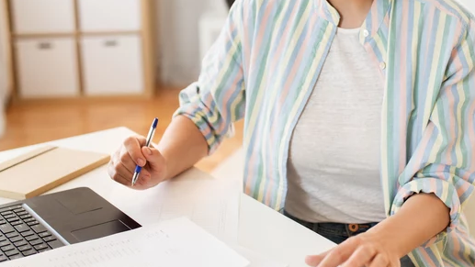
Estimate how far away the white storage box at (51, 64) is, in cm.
433.2
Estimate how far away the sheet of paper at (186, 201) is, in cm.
130.0
